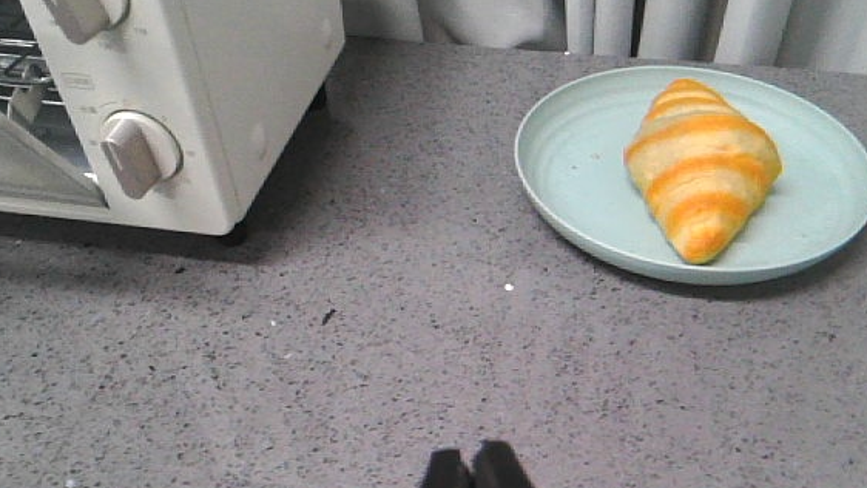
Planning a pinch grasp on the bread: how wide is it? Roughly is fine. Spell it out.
Three inches

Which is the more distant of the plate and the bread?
The plate

